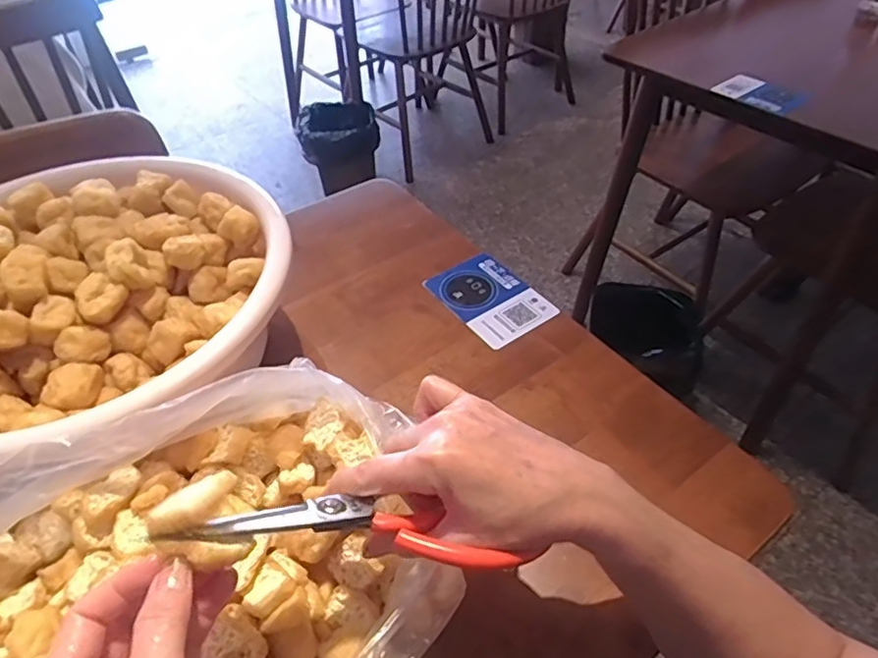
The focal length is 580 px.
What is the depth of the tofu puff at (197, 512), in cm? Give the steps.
Endpoints: (155, 543), (247, 508)
Physical span ≈ 4.8 cm
Span in the image = √((247 - 155)² + (543 - 508)²) = 98 px
Depth = focal length · physical span / span in the image = 580 · 4.8 / 98 = 28.4 cm
